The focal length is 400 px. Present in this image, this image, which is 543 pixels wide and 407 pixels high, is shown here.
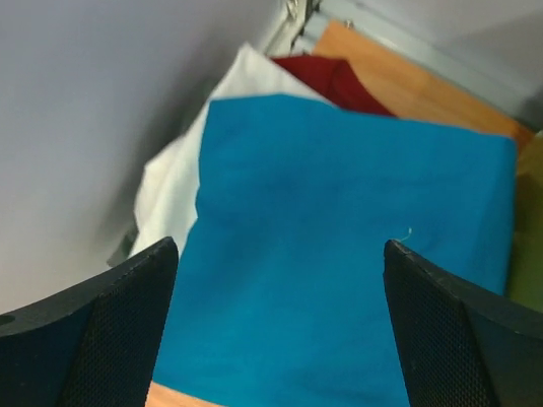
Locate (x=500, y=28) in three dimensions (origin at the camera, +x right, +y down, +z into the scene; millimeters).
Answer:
(186, -142, 311)

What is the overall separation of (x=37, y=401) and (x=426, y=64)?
0.39m

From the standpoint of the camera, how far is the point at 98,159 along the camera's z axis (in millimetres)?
242

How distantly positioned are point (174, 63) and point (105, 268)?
0.614ft

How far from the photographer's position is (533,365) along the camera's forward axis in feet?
0.20

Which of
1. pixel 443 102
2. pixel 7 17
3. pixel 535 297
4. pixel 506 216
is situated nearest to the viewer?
pixel 7 17

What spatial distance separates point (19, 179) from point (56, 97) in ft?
0.14

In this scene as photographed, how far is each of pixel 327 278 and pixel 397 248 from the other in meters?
0.12

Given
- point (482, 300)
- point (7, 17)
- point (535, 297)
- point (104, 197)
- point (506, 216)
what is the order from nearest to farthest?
1. point (482, 300)
2. point (7, 17)
3. point (535, 297)
4. point (506, 216)
5. point (104, 197)

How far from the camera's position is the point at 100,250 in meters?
0.32

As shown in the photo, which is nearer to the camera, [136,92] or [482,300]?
[482,300]

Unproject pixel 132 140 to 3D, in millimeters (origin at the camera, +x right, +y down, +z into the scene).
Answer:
(-93, -42, 266)

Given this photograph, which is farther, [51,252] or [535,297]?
[51,252]

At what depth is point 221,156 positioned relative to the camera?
0.25m

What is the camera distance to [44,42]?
157 millimetres

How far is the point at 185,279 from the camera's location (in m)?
0.25

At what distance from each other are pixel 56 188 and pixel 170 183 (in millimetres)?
64

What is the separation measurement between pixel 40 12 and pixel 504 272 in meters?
0.26

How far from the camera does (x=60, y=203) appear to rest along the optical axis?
23.0 centimetres

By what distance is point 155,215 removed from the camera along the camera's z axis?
0.840 ft

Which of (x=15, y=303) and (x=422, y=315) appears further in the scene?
(x=15, y=303)

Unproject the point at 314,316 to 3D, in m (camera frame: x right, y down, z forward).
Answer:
(0.026, 0.070, 0.246)

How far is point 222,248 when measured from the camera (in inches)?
10.02
